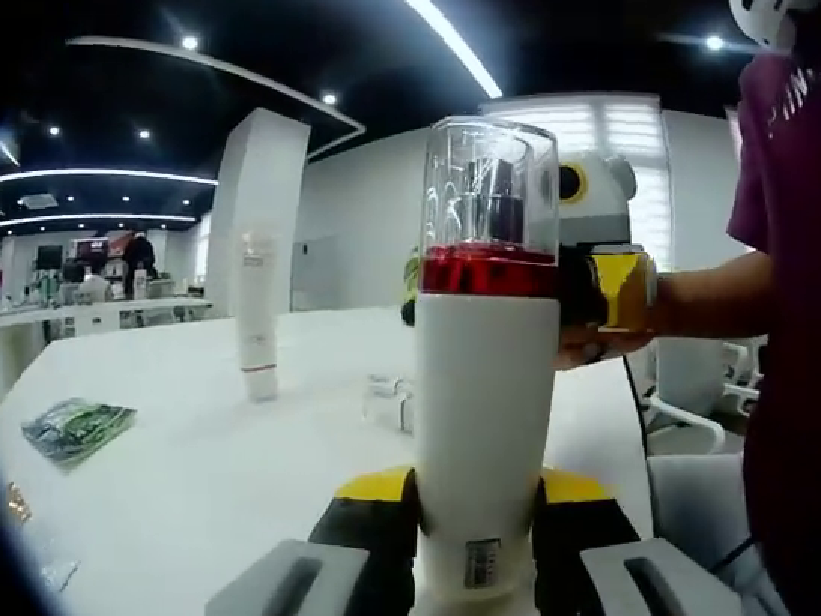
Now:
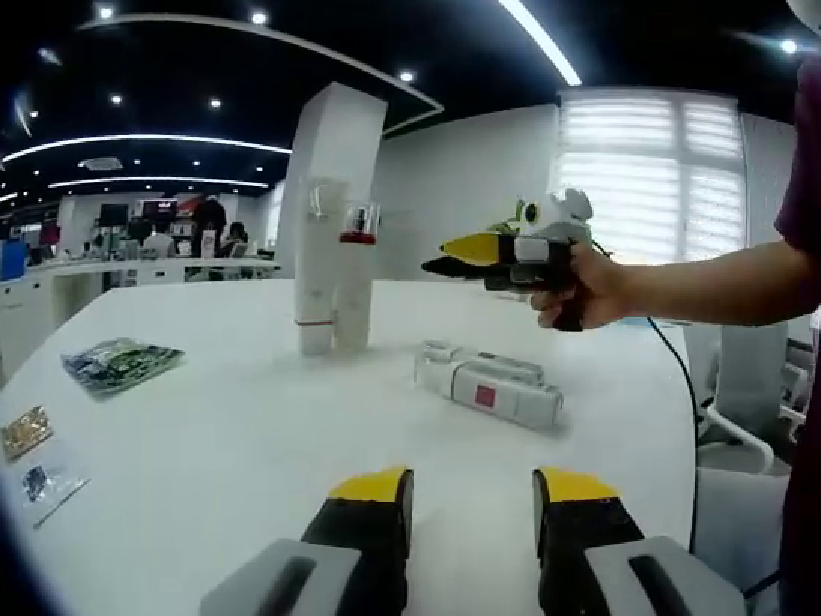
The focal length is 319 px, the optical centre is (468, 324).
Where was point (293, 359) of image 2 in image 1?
[242, 407]
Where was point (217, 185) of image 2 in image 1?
[146, 221]
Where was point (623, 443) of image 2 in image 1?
[575, 450]
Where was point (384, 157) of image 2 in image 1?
[308, 182]
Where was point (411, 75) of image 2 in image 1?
[333, 97]
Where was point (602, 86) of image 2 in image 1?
[524, 96]
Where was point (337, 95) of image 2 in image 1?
[261, 121]
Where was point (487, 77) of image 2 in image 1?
[409, 95]
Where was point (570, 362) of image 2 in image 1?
hidden
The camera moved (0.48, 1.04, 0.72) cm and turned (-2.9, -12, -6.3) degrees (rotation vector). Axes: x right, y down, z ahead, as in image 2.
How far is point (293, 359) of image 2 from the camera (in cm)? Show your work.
Match in image 1: (242, 407)
Lens distortion: too large to triangulate
Estimated depth ≈ 28.2 cm
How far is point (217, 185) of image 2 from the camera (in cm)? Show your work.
Match in image 1: (146, 221)
Lens distortion: too large to triangulate
Estimated depth ≈ 431.8 cm
